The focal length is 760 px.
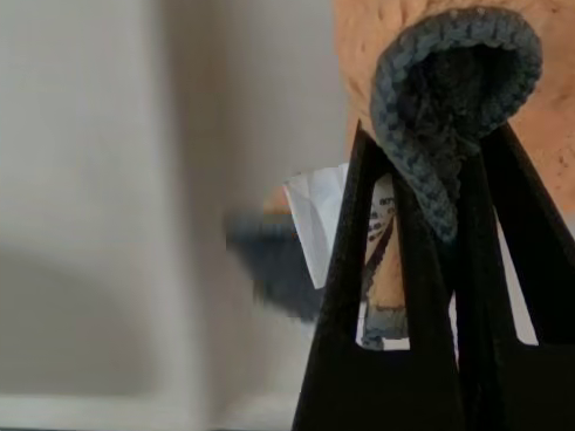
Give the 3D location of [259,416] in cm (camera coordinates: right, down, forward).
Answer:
(-1.1, 8.5, 33.3)

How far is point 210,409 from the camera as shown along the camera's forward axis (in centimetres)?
31.8

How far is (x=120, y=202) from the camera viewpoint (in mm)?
388

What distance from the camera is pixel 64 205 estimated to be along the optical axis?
407 mm

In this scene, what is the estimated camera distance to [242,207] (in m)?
0.33

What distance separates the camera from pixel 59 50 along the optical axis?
0.38 metres

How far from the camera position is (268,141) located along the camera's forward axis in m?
0.32

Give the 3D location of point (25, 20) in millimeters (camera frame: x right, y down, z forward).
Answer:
(-131, -99, 388)

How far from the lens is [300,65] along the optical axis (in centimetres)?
30.7

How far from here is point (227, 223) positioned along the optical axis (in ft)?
1.05

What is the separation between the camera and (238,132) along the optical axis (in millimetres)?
325
